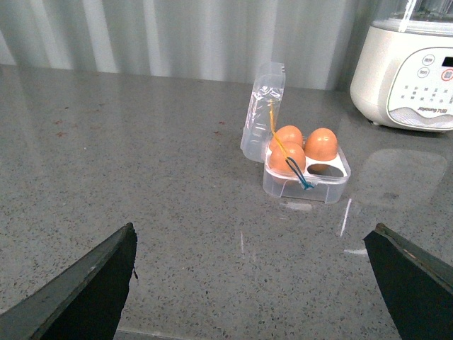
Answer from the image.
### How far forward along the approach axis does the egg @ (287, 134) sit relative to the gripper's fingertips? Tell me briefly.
Something like 24.9 centimetres.

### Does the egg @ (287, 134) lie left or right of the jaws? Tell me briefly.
My answer: right.

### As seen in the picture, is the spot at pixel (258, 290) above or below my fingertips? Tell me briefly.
In the picture, the spot at pixel (258, 290) is below the fingertips.

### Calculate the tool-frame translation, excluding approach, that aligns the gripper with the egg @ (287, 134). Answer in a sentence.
It's 6.7 centimetres to the right and 6.2 centimetres down in the gripper's frame.

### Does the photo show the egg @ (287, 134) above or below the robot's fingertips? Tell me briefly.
In the photo, the egg @ (287, 134) is above the robot's fingertips.

